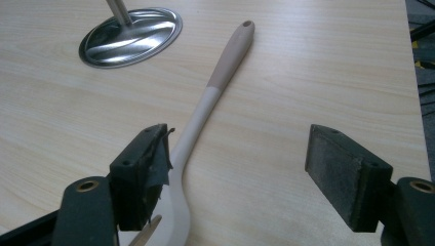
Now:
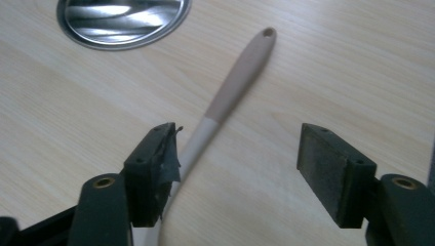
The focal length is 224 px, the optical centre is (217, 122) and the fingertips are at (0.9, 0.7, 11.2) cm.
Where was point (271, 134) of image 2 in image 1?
[267, 92]
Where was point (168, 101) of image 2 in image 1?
[175, 88]
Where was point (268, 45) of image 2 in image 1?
[249, 32]
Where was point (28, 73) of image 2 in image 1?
[59, 95]
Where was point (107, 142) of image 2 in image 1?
[127, 126]
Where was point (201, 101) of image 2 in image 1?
[202, 82]
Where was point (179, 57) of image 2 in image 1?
[178, 59]
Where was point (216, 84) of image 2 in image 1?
[213, 68]
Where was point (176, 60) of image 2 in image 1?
[177, 61]
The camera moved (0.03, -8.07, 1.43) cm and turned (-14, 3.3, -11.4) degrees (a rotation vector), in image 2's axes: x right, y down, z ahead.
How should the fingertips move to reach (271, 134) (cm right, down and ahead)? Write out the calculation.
Match in image 1: (267, 92)
Lens distortion: small
Without the rotation = (267, 92) rotated by (14, -3.3, 11.4) degrees = (267, 44)
Shift in y = 44 - 134 = -90 px
Pixels from centre = 44 - 122 = -78 px
Depth = (focal length × move down - pixels from centre × move ahead) / shift = (224 × (-8.07) - (-78) × 1.43) / (-90) = (-1807.68 - (-111.54)) / (-90) = -1696.14 / (-90) = 18.8 cm
Right of the camera = (x - centre x) × depth / focal length = (271 - 217) × 18.8 / 224 = 4.5 cm
Down from the camera = (y - centre y) × depth / focal length = (134 - 122) × 18.8 / 224 = 1.0 cm
From the fingertips = (right, down, depth) - fingertips = (4.5, 1.0, 18.8) - (0.9, 0.7, 11.2) = (3.6, 0.3, 7.6) cm
If I closed now, would that point be between the fingertips? no
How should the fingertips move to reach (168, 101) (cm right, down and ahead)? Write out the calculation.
Match in image 1: (175, 88)
Lens distortion: small
Without the rotation = (175, 88) rotated by (14, -3.3, 11.4) degrees = (172, 18)
Shift in y = 18 - 101 = -83 px
Pixels from centre = 18 - 122 = -104 px
Depth = (focal length × move down - pixels from centre × move ahead) / shift = (224 × (-8.07) - (-104) × 1.43) / (-83) = (-1807.68 - (-148.72)) / (-83) = -1658.96 / (-83) = 20.0 cm
Right of the camera = (x - centre x) × depth / focal length = (168 - 217) × 20.0 / 224 = -4.4 cm
Down from the camera = (y - centre y) × depth / focal length = (101 - 122) × 20.0 / 224 = -1.9 cm
From the fingertips = (right, down, depth) - fingertips = (-4.4, -1.9, 20.0) - (0.9, 0.7, 11.2) = (-5.3, -2.6, 8.8) cm
If I closed now, would that point be between the fingertips? no
